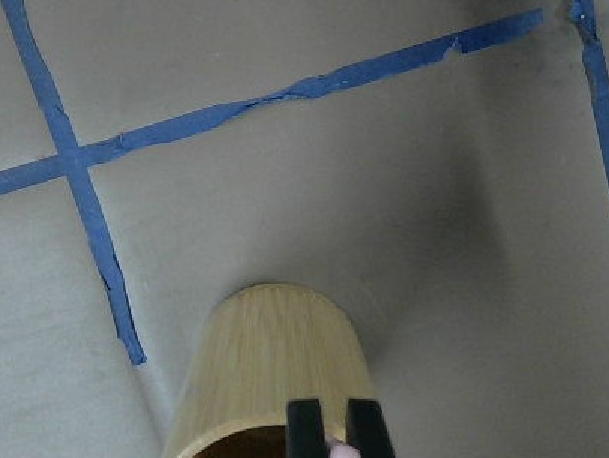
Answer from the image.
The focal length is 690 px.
Does the surface at (308, 307) lie beyond 20 inches of the camera? Return a boolean.
Answer:
false
Does the camera see the surface at (321, 436) at a greater distance than the surface at (74, 222)? Return a boolean.
Answer:
false
How far from the camera would you say the surface at (390, 203) is (inches)? Tell me briefly.
Answer:
I'd estimate 12.6 inches.
The surface at (465, 122) is how far from the camera (inches)? Tell me briefly.
Answer:
About 12.3 inches.
Determine the distance from the surface at (308, 307) to the surface at (381, 44). (Unit: inches) Tell me briefly.
Answer:
Somewhere around 4.7 inches.
For this image, is the surface at (381, 44) less than 7.5 inches away from the camera? Return a boolean.
Answer:
false
